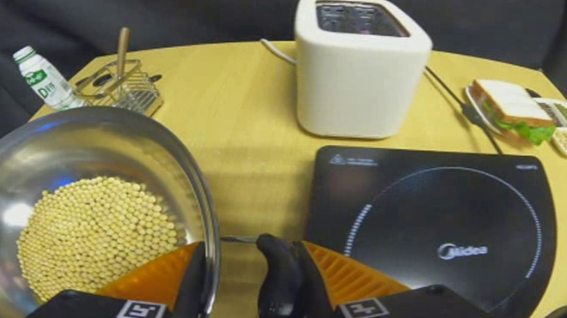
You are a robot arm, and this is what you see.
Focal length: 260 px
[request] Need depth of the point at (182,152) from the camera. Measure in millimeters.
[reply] 147
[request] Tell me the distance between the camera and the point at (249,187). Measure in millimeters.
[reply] 266
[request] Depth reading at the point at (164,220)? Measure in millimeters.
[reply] 179
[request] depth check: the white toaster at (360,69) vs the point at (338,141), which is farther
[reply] point at (338,141)
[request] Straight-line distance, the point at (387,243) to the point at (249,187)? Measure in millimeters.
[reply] 152
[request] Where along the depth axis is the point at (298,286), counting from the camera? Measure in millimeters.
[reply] 102
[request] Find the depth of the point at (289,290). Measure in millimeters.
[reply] 100
